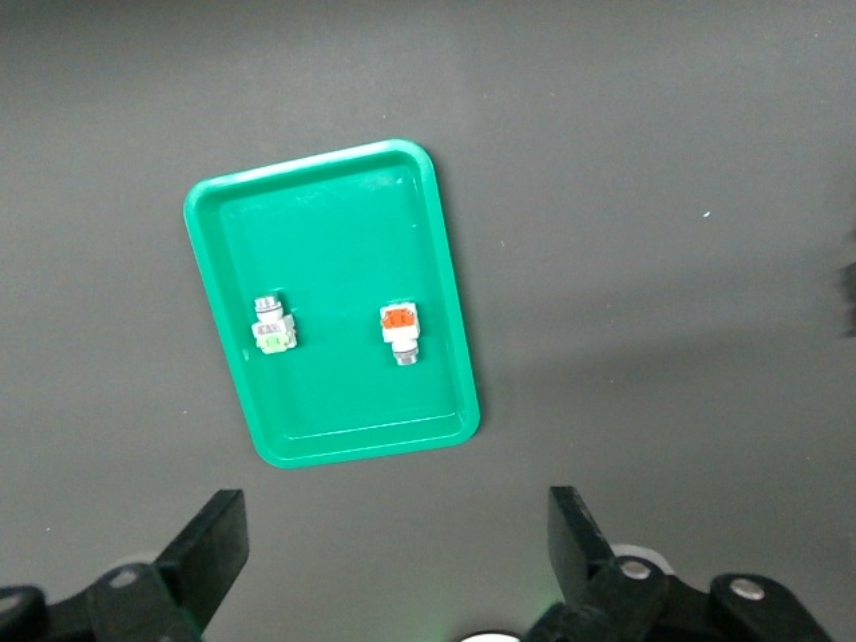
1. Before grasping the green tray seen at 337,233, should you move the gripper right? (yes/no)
No
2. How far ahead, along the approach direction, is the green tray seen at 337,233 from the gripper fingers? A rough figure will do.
40 centimetres
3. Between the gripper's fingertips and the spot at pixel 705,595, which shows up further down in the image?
The spot at pixel 705,595
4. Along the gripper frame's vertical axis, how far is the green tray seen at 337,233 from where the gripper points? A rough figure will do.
Up: 13 centimetres
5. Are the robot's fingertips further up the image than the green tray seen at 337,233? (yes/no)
No
